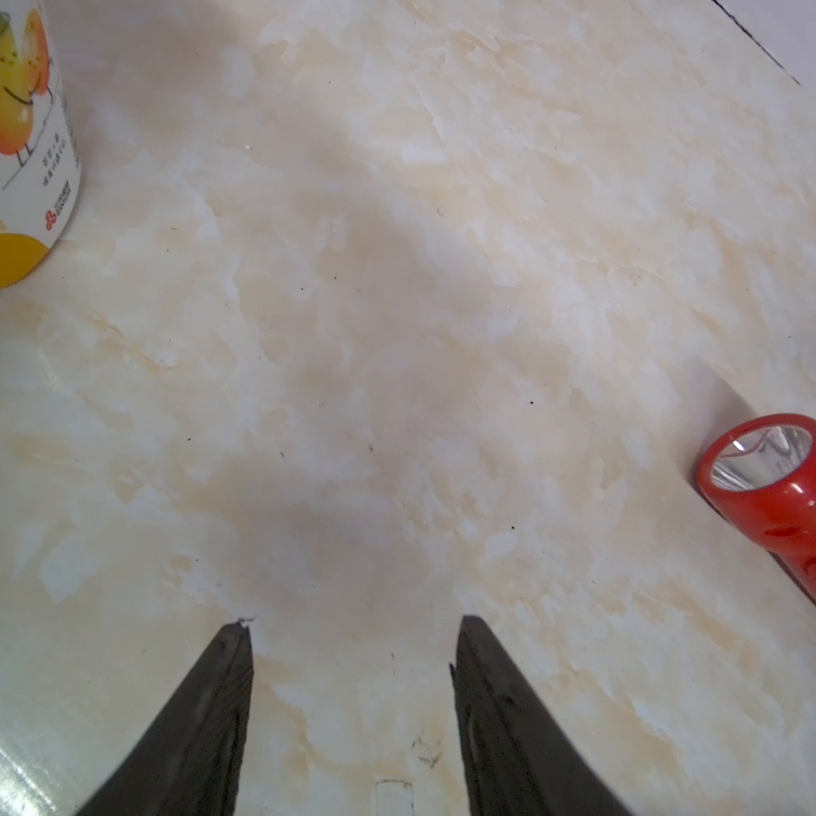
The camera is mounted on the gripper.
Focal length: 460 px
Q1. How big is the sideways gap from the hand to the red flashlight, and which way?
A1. It's 16.1 cm to the right.

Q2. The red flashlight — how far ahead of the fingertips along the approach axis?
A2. Roughly 7.6 cm ahead of the tips.

